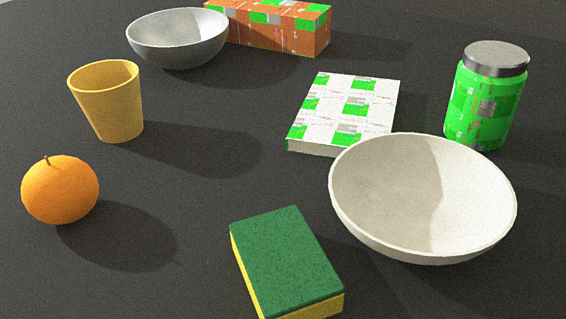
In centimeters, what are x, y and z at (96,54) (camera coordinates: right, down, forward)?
(-32.4, -18.3, 76.2)

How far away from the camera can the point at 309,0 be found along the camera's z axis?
36.90 inches

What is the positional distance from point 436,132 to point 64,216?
0.429 metres

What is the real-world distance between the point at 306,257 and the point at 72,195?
228 mm

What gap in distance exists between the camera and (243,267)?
0.369 meters

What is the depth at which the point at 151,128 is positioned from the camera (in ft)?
1.893

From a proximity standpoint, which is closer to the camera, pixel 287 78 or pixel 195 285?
pixel 195 285

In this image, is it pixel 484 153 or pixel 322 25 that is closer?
pixel 484 153

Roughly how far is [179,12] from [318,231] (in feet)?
1.679

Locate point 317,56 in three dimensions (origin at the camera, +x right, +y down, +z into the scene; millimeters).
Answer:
(57, -170, 725)

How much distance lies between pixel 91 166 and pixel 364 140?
1.044 feet

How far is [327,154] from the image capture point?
1.698ft

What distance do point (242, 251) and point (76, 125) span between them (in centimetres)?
35.0

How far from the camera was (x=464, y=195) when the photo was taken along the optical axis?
441mm

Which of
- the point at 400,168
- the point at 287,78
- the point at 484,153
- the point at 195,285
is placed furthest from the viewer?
the point at 287,78

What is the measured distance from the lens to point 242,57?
73.3 centimetres

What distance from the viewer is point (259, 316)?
34.9cm

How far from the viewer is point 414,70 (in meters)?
0.676

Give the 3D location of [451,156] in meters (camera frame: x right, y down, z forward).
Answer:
(0.176, -0.003, 0.458)

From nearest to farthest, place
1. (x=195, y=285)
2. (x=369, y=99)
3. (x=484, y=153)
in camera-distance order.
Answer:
(x=195, y=285)
(x=484, y=153)
(x=369, y=99)

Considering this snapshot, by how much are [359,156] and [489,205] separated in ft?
0.433

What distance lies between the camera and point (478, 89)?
465 mm
